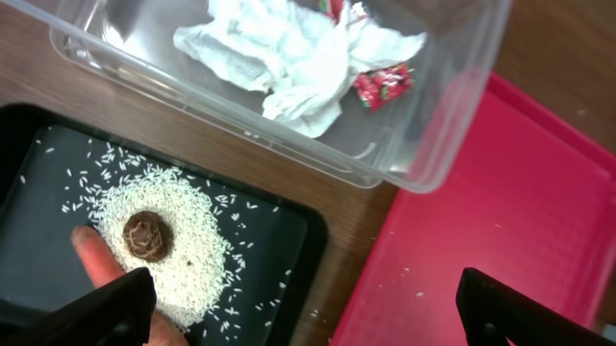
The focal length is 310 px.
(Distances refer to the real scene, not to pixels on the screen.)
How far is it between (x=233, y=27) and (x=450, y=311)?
36.2 centimetres

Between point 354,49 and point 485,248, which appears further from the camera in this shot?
point 485,248

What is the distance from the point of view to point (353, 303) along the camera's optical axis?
319 millimetres

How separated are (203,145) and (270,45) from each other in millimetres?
108

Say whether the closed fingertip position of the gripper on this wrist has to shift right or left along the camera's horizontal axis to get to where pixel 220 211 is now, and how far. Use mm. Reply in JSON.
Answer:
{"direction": "left", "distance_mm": 80}

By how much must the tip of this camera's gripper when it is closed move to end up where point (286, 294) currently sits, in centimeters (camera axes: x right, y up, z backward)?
(-2.0, -8.4, -20.8)

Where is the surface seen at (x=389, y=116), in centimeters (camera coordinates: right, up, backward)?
(8.4, 5.9, -32.4)

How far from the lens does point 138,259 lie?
0.888 ft

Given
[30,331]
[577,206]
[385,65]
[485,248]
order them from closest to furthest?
[30,331] < [385,65] < [485,248] < [577,206]

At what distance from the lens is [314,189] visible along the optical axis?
1.025 feet

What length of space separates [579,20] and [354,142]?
1.129 feet

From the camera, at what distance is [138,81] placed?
0.905 ft

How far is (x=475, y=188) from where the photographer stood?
1.151ft

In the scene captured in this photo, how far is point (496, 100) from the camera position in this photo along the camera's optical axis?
357mm

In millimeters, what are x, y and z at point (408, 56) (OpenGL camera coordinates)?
(97, 114, -302)

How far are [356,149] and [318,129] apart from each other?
0.169 ft

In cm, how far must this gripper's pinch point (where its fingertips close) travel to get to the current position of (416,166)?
19.9

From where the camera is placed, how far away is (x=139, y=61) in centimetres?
18.2

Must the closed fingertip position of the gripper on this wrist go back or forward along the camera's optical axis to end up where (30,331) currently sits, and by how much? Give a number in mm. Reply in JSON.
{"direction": "back", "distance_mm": 36}

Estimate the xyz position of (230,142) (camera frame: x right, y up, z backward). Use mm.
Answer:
(-73, 29, -294)

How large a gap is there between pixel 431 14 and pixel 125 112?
1.013 ft

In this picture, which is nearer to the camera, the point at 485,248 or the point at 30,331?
the point at 30,331

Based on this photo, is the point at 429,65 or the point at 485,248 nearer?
the point at 429,65

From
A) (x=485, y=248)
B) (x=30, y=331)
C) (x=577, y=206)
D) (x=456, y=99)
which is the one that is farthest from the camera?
(x=577, y=206)

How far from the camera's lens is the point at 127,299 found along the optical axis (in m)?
0.081

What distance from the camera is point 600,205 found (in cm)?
39.3

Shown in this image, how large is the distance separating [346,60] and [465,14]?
0.112 m
